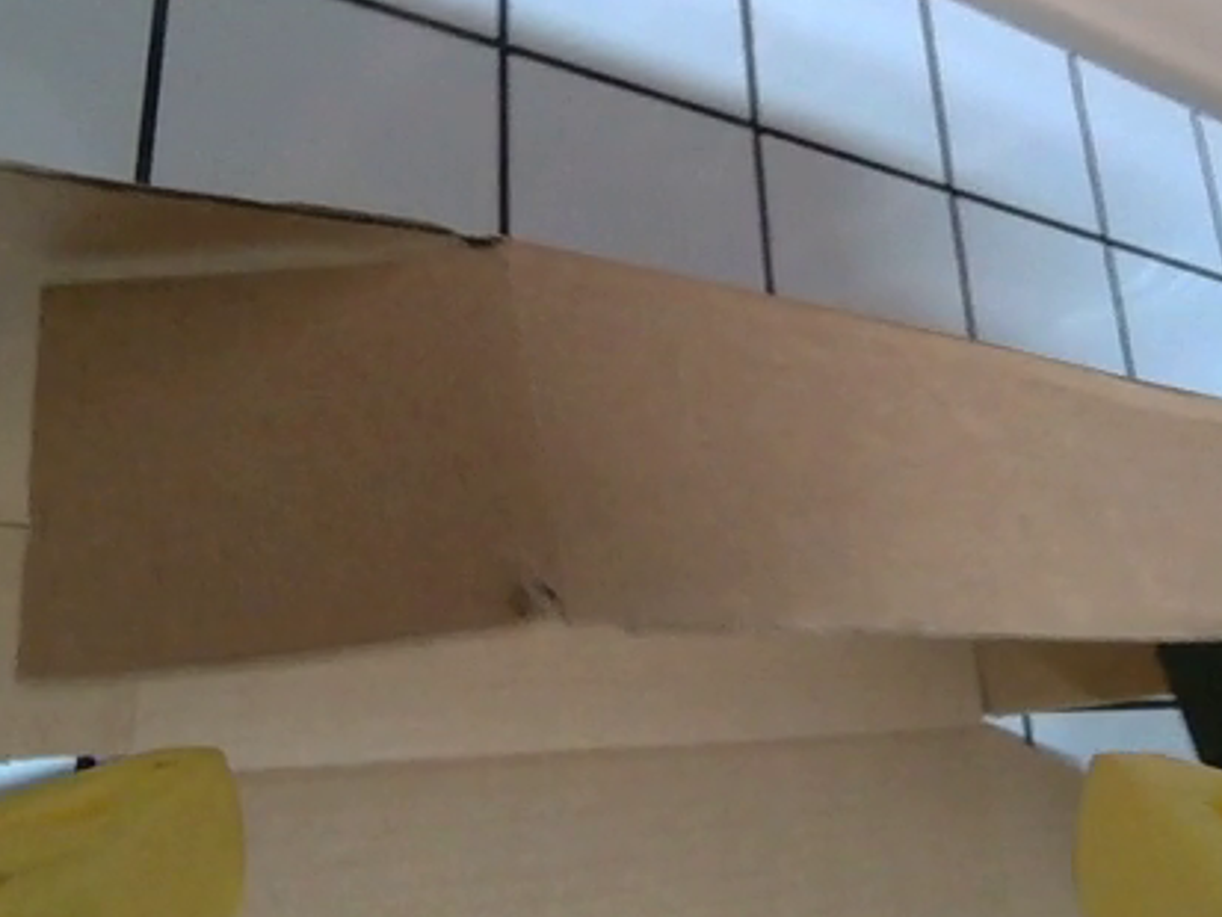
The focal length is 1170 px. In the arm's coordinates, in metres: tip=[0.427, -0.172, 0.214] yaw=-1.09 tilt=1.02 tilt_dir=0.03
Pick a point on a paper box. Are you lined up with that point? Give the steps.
Paper box: pixel (676, 495)
Going straight down, the gripper lands at: (117, 859)
Offset right in the picture ≈ 0.027 m
Offset up in the picture ≈ 0.040 m
Picture right, in the arm's axes = (cos(yaw), sin(yaw)) = (cos(-1.09), sin(-1.09)) = (0.462, -0.887)
Picture up, in the arm's axes = (-sin(yaw), cos(yaw)) = (0.887, 0.462)
Move = offset right · picture right + offset up · picture up = 0.027 · (0.462, -0.887) + 0.040 · (0.887, 0.462) = (0.048, -0.005) m
Target = tip + move = (0.427, -0.172) + (0.048, -0.005) = (0.475, -0.177) m
Distance to move = √(0.048² + (-0.005)²) = 0.048 m
Lined up (within 0.02 m)? 0.048 ≥ 0.02, so no
